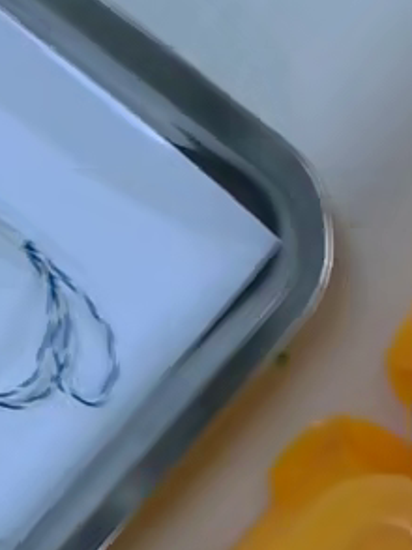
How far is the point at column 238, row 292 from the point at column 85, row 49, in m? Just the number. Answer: 0.093
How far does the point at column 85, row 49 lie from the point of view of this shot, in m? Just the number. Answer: 0.237
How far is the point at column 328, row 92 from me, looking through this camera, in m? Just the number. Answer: 0.249
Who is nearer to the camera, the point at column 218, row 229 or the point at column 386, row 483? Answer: point at column 386, row 483
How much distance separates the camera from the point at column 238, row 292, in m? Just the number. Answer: 0.245
